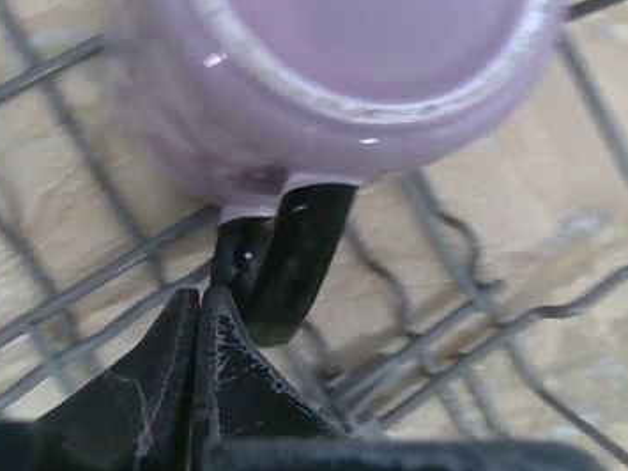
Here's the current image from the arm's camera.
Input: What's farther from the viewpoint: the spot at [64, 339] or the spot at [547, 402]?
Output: spot at [547, 402]
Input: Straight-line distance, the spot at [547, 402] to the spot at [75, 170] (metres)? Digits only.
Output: 0.169
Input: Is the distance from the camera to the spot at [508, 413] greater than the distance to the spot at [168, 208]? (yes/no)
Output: Yes
